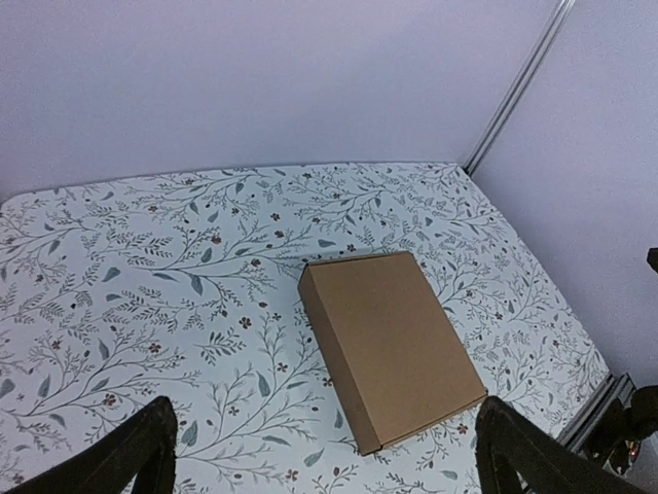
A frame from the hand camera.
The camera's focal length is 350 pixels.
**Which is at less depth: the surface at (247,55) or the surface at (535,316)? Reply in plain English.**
Comparing how far the surface at (247,55) and the surface at (535,316) are from the camera, the nearer is the surface at (247,55).

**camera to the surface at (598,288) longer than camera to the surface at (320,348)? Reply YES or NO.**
YES

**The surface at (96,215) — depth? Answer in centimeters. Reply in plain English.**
In camera coordinates, the surface at (96,215) has a depth of 49.5cm.

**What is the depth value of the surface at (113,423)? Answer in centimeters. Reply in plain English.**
The distance between the camera and the surface at (113,423) comes out to 31.8cm.

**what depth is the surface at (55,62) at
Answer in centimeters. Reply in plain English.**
From the lens, the surface at (55,62) is about 35.6cm away.

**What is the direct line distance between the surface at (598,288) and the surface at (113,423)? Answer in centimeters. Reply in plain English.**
From the surface at (598,288) to the surface at (113,423) it is 97.6cm.

